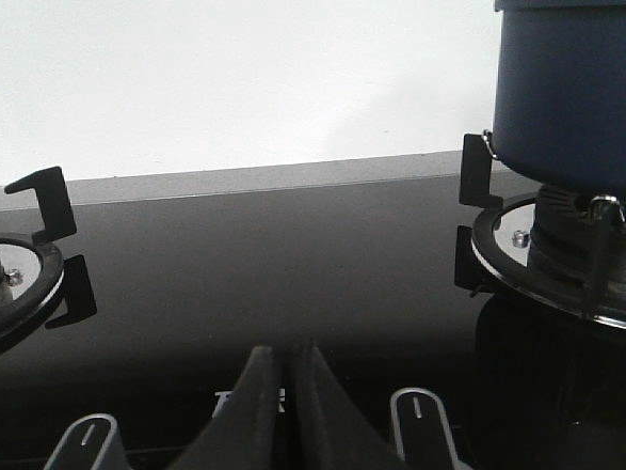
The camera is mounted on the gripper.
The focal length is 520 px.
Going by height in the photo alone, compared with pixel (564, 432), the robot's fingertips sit higher.
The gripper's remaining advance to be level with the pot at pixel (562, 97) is 6 in.
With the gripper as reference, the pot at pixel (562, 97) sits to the right.
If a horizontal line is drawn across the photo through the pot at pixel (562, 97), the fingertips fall below it.
